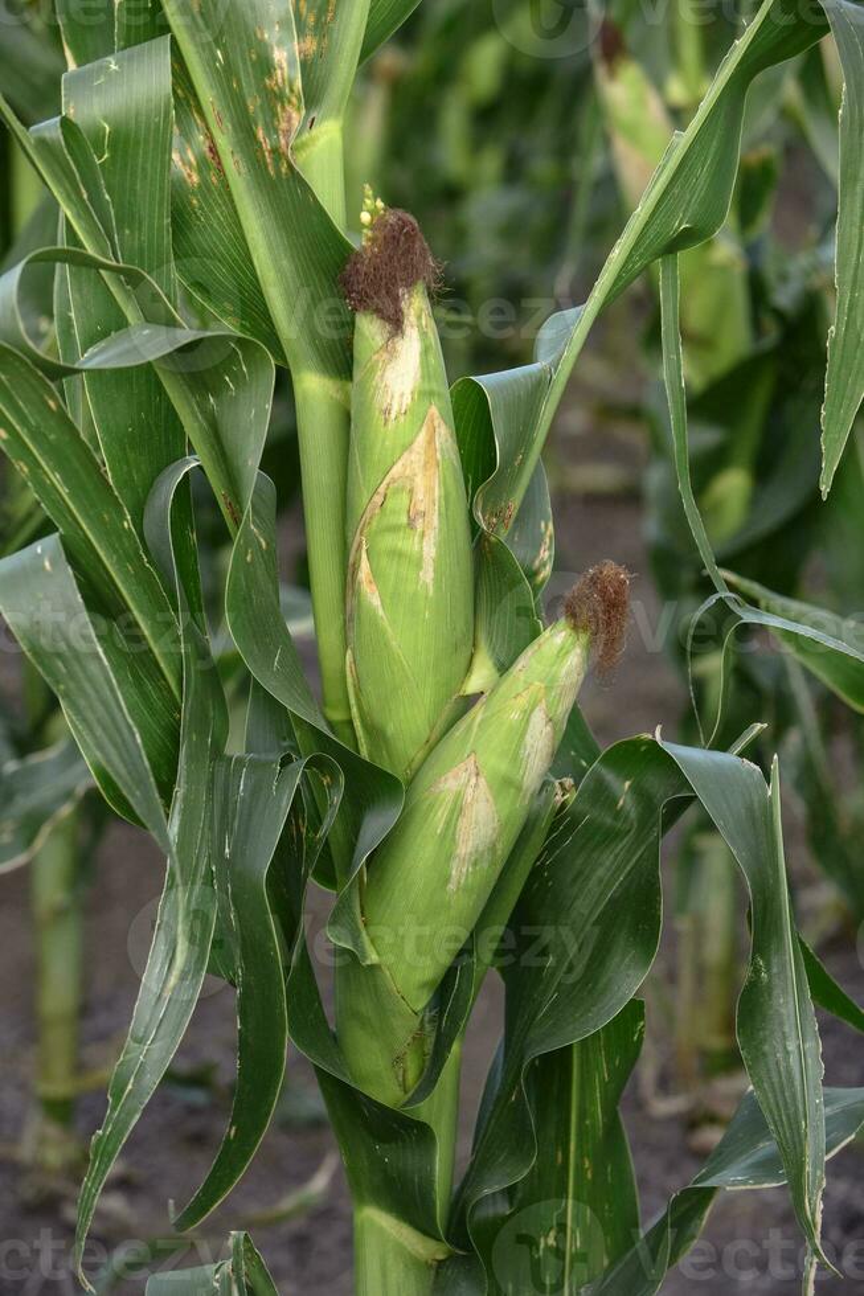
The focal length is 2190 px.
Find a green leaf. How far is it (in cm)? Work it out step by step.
Location: (181, 885)
Endpoints: (82, 1275), (188, 462)
Size in the image = sqrt((188 - 82)^2 + (1275 - 462)^2) = 820 px
Actual size ≈ 35.2 cm
Distance from the camera = focal length * actual size / size in the image = 2190 * 35.2 / 820 = 94.0 cm
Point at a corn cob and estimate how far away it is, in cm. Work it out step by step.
Location: (402, 504)
Endpoints: (394, 210), (406, 778)
Size in the image = sqrt((406 - 394)^2 + (778 - 210)^2) = 568 px
Actual size ≈ 25.3 cm
Distance from the camera = focal length * actual size / size in the image = 2190 * 25.3 / 568 = 97.5 cm
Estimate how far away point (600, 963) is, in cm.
103.0
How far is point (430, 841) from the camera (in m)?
0.97
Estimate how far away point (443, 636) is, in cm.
98.7
